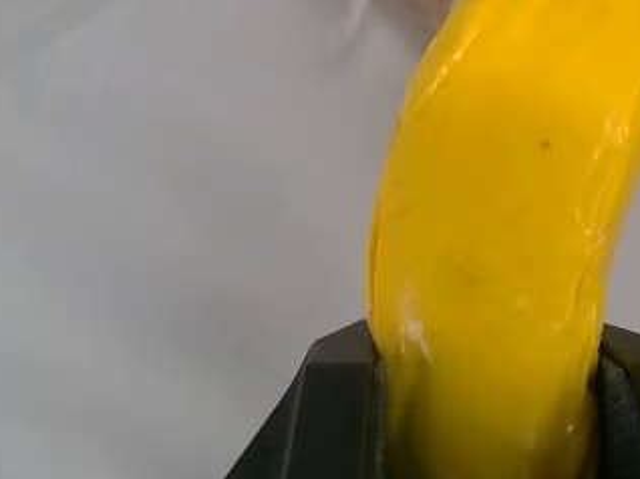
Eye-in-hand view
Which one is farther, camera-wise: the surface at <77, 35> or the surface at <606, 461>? the surface at <77, 35>
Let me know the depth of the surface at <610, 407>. ~71 millimetres
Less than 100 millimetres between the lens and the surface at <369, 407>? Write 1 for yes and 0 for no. 1
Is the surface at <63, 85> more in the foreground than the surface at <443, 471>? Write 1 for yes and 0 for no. 0
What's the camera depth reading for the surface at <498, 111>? ~76 millimetres
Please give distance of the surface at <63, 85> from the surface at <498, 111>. ~213 millimetres
